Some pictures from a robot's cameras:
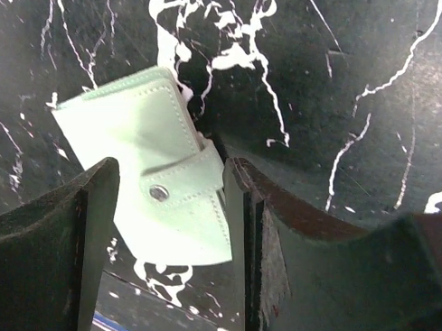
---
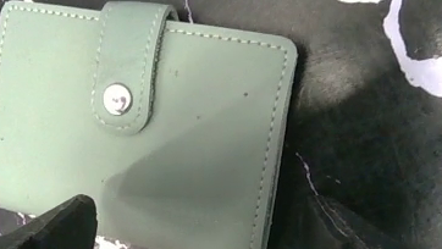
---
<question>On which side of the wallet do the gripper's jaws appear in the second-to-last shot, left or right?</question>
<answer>Right</answer>
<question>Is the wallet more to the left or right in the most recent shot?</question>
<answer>Left</answer>
